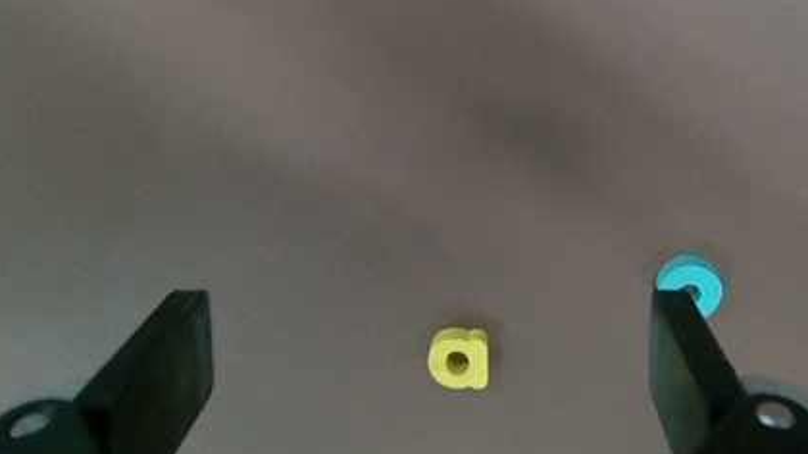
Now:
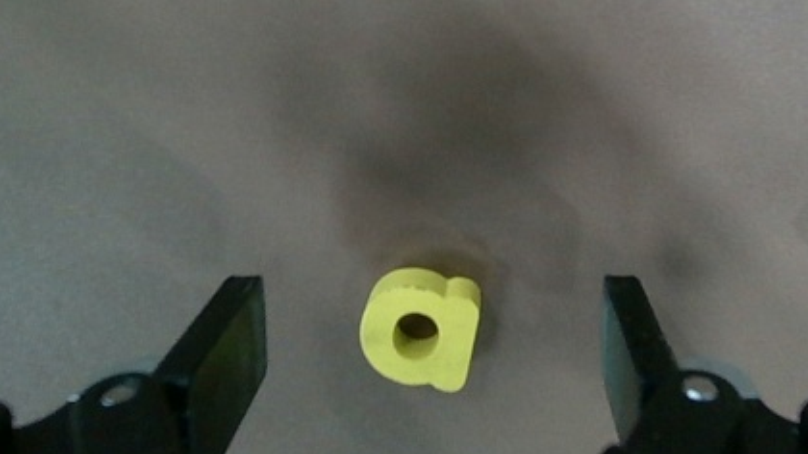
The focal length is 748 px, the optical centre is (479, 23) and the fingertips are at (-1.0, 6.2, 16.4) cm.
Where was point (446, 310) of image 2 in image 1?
[470, 347]
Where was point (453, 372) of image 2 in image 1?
[479, 378]
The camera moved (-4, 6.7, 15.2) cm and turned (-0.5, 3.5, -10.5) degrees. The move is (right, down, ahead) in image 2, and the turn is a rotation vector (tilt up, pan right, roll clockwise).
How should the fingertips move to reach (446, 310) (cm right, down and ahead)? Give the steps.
In image 1: (470, 347)
Lens distortion: small
Corrected for the turn = (470, 347) rotated by (0.5, -3.5, 10.5) degrees = (366, 330)
Shift in x = 366 - 446 = -80 px
Pixels from centre = 366 - 479 = -113 px
Depth = (focal length * move right - pixels from centre * move ahead) / shift = (748 * (-4) - (-113) * 15.2) / (-80) = (-2992 - (-1717.6)) / (-80) = -1274.4 / (-80) = 15.9 cm
Right of the camera = (x - centre x) * depth / focal length = (446 - 479) * 15.9 / 748 = -0.7 cm
Down from the camera = (y - centre y) * depth / focal length = (310 - 23) * 15.9 / 748 = 6.1 cm
Offset = (right, down, depth) - fingertips = (-0.7, 6.1, 15.9) - (-1.0, 6.2, 16.4) = (0.3, -0.1, -0.5) cm
Between the fingers? yes
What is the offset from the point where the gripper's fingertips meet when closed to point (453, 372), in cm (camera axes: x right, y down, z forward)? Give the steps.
In image 1: (479, 378)
Lens distortion: small
Corrected for the turn = (479, 378) rotated by (0.5, -3.5, 10.5) degrees = (369, 362)
Shift in x = 369 - 453 = -84 px
Pixels from centre = 369 - 479 = -110 px
Depth = (focal length * move right - pixels from centre * move ahead) / shift = (748 * (-4) - (-110) * 15.2) / (-84) = (-2992 - (-1672)) / (-84) = -1320 / (-84) = 15.7 cm
Right of the camera = (x - centre x) * depth / focal length = (453 - 479) * 15.7 / 748 = -0.5 cm
Down from the camera = (y - centre y) * depth / focal length = (372 - 23) * 15.7 / 748 = 7.3 cm
Offset = (right, down, depth) - fingertips = (-0.5, 7.3, 15.7) - (-1.0, 6.2, 16.4) = (0.5, 1.1, -0.7) cm
Between the fingers? maybe
